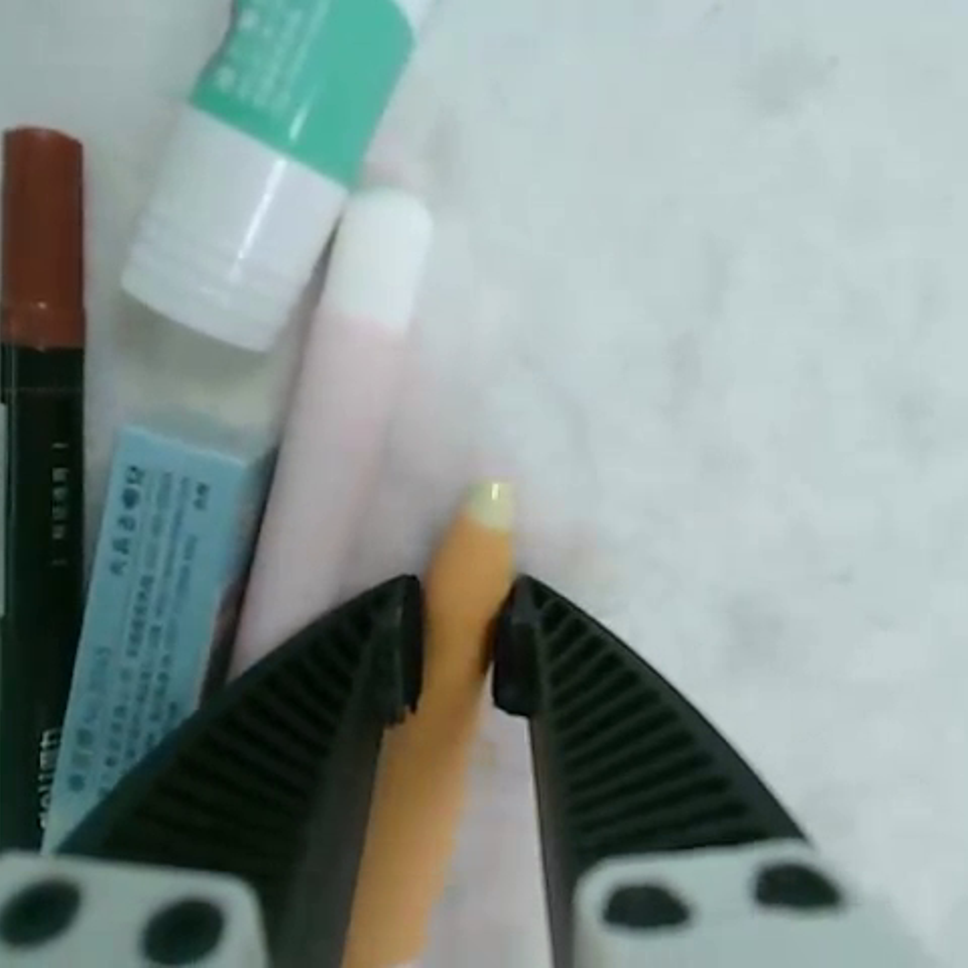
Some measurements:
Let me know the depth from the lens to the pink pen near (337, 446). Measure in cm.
13.3cm
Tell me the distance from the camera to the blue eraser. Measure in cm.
12.9cm
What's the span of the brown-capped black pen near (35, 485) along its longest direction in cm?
10.5cm
